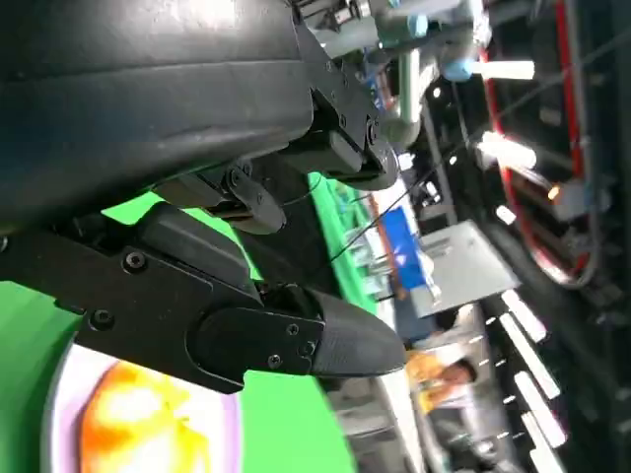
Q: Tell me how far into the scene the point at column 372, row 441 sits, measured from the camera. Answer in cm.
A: About 243.6 cm.
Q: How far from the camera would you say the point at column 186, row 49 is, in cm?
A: The point at column 186, row 49 sits about 6.3 cm away.
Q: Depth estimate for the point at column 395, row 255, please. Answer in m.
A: Roughly 1.083 m.
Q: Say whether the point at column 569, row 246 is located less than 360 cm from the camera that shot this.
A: Nope.
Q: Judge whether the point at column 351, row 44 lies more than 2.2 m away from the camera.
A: Nope.
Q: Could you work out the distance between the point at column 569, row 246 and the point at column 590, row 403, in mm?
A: They're about 1866 mm apart.
